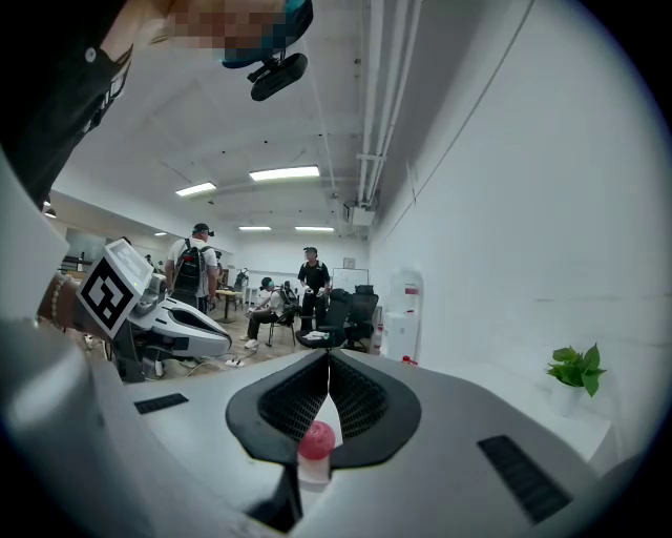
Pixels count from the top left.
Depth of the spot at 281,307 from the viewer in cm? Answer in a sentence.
The distance between the lens and the spot at 281,307 is 254 cm.
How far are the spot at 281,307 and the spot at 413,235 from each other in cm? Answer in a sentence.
From the spot at 281,307 to the spot at 413,235 it is 223 cm.
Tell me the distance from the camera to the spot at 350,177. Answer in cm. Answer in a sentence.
The range from the camera to the spot at 350,177 is 309 cm.
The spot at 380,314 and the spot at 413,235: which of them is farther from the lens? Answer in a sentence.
From the camera's viewpoint, the farther of the spot at 380,314 and the spot at 413,235 is the spot at 380,314.
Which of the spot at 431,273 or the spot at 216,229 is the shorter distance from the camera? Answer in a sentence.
Looking at the spot at 431,273 and the spot at 216,229, what sits nearer the lens is the spot at 431,273.
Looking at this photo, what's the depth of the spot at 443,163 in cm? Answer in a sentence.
From where the picture was taken, the spot at 443,163 is about 100 cm away.
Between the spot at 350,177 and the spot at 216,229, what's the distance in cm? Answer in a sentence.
The spot at 350,177 and the spot at 216,229 are 459 cm apart.
